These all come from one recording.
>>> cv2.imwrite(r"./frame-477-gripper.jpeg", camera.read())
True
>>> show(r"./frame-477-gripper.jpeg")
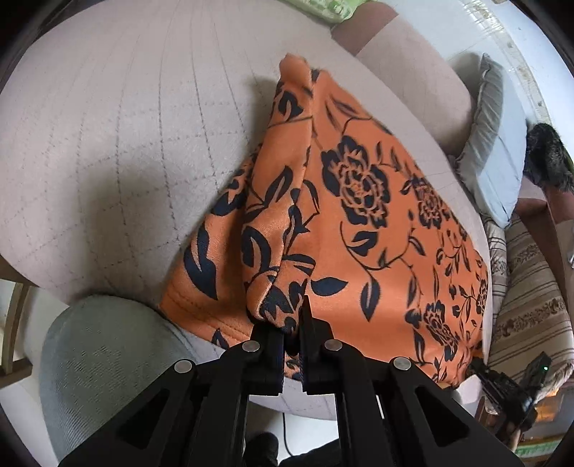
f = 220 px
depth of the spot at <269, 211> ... 98 mm
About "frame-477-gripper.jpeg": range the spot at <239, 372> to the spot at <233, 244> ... 64 mm
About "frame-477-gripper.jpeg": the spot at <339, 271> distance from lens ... 132 mm
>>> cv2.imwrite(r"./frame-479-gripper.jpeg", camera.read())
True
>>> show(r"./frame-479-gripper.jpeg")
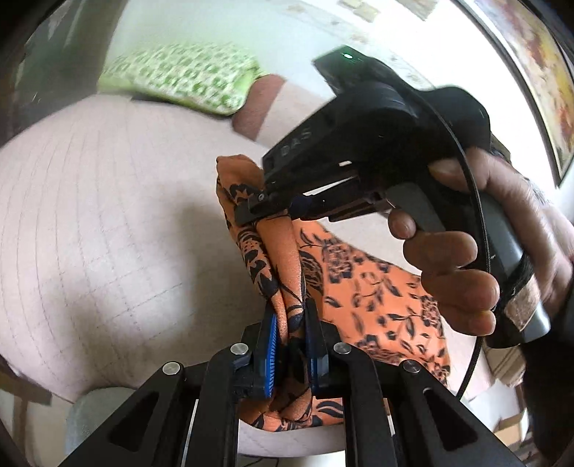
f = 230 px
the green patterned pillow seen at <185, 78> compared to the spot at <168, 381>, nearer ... the spot at <168, 381>
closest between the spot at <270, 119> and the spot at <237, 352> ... the spot at <237, 352>
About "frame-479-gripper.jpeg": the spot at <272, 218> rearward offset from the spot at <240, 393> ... 68 mm
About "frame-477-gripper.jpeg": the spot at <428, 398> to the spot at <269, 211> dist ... 95 mm
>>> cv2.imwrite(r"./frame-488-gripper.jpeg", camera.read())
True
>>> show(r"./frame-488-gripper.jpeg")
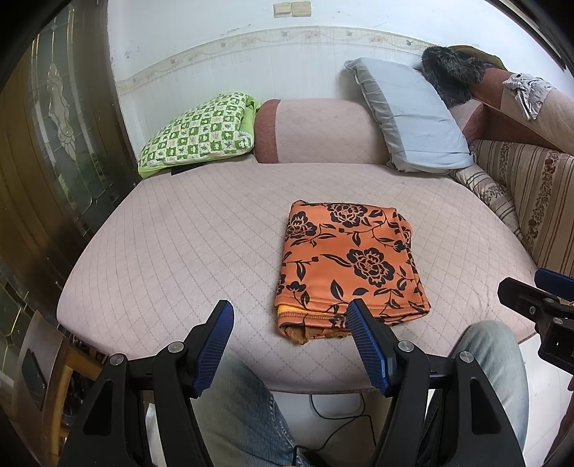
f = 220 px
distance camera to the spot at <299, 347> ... 314 mm
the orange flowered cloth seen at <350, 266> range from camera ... 350 mm
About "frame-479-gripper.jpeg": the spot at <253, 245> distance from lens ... 122 mm
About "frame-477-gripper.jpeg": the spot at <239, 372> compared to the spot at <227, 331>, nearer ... the spot at <239, 372>
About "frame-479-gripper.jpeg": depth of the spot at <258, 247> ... 121 mm
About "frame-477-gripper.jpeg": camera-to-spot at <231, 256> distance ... 105 mm
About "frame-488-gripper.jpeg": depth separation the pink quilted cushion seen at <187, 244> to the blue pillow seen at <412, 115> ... 126 mm
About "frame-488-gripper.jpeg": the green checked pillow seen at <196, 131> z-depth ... 728 mm
